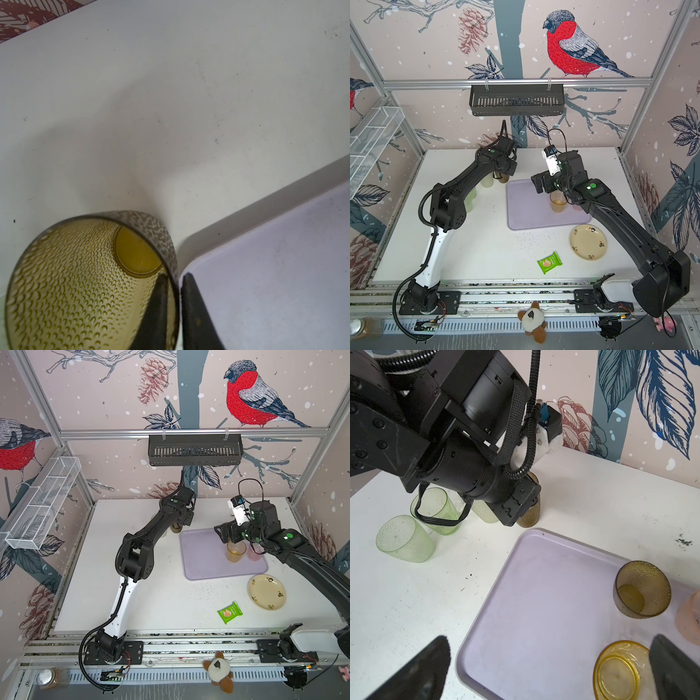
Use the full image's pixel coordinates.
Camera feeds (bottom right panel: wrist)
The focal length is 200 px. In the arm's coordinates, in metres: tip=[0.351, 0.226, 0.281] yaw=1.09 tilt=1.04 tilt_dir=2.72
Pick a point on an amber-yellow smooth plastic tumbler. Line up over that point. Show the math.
Amber-yellow smooth plastic tumbler: pixel (619, 676)
Going straight down, the gripper lands at: (566, 661)
Error right in the image ≈ 0.076 m
Error up in the image ≈ -0.020 m
Image right, in the arm's axes = (cos(yaw), sin(yaw)) = (cos(1.09), sin(1.09)) = (0.462, 0.887)
Image up, in the arm's axes = (-sin(yaw), cos(yaw)) = (-0.887, 0.462)
Move = error right × image right + error up × image up = 0.076 × (0.462, 0.887) + (-0.020) × (-0.887, 0.462) = (0.053, 0.058) m
Target = tip + move = (0.351, 0.226) + (0.053, 0.058) = (0.404, 0.284) m
Distance to move = √(0.053² + 0.058²) = 0.079 m
Lined up already (within 0.02 m)? 0.079 ≥ 0.02, so no
